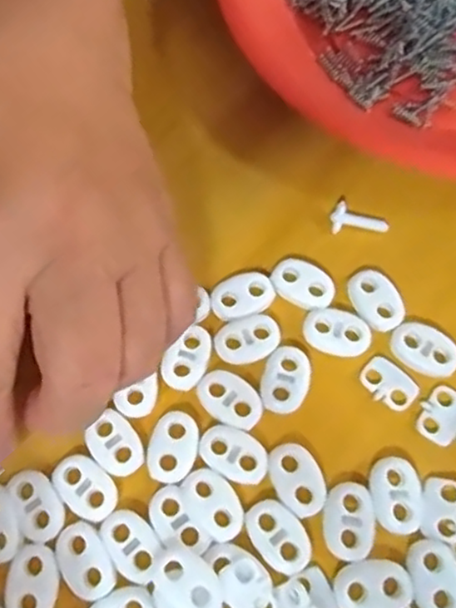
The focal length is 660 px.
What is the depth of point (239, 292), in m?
0.227
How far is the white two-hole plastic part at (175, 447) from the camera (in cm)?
20.9
